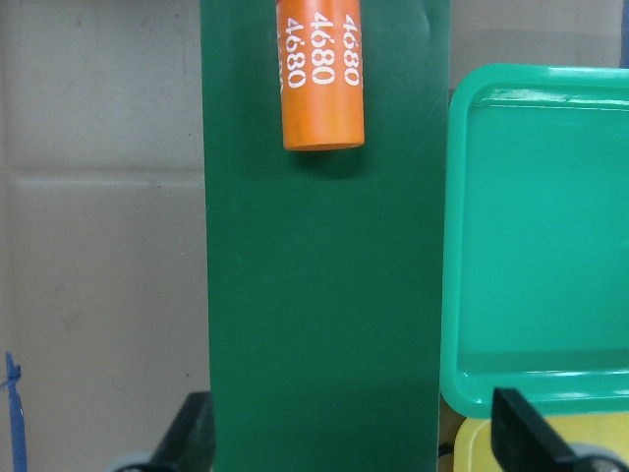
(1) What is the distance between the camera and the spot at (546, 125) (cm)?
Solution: About 35.9 centimeters
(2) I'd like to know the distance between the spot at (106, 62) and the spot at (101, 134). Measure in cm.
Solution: About 5.1 centimeters
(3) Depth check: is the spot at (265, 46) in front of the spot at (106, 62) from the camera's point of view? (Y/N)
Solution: Y
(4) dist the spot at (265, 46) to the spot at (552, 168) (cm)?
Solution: About 24.5 centimeters
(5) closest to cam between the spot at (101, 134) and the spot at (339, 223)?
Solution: The spot at (339, 223)
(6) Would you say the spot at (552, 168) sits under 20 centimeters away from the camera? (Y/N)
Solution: N
